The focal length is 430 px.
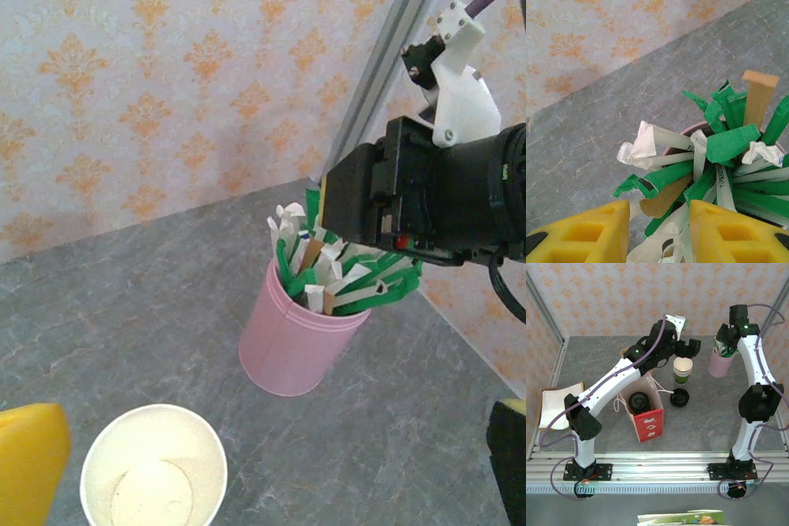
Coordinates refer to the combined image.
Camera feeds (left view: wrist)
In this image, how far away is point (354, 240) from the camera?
241mm

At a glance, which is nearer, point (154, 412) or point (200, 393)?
point (154, 412)

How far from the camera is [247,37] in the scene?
0.47 m

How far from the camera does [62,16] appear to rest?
1.179 feet

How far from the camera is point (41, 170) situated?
45.0 centimetres

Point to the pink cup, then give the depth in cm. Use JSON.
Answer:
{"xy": [295, 349], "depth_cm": 40.2}

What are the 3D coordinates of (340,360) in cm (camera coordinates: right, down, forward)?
(9.4, 11.8, 52.1)

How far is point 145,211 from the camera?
579mm

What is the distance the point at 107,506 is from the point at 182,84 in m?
0.41

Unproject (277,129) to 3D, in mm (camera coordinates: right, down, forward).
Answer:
(21, -191, 617)

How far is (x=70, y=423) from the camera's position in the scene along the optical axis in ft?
1.33

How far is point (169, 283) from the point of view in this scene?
21.09 inches

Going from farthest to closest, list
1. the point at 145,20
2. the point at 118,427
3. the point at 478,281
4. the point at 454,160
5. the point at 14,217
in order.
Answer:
the point at 478,281
the point at 14,217
the point at 145,20
the point at 118,427
the point at 454,160

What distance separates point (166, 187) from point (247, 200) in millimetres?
140

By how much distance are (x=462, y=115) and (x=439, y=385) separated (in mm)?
398

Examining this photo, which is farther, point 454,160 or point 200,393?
point 200,393

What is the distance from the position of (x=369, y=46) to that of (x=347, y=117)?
110 millimetres

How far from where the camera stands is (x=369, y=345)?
1.789 feet
